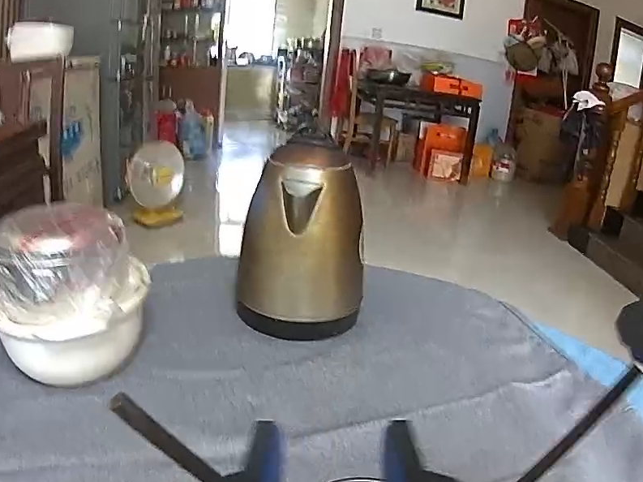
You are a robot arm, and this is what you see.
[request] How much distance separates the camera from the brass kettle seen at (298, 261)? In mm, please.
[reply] I'd estimate 527 millimeters.
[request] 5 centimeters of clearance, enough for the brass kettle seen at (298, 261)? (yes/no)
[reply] no
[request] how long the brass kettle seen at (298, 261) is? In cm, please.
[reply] About 22.7 centimeters, I think.
